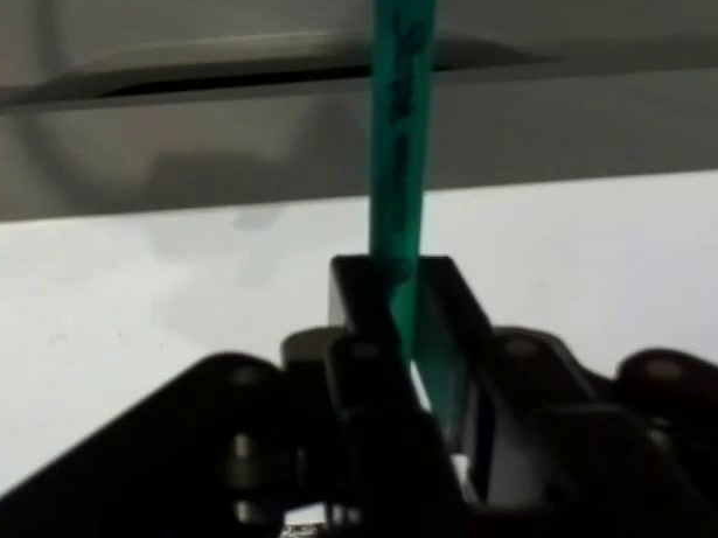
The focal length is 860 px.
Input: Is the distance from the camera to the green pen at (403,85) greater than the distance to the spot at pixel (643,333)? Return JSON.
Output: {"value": false}
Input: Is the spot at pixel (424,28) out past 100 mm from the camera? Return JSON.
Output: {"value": true}
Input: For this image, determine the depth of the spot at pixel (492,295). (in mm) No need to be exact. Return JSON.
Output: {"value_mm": 253}
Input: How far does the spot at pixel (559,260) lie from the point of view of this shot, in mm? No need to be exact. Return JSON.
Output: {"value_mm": 239}
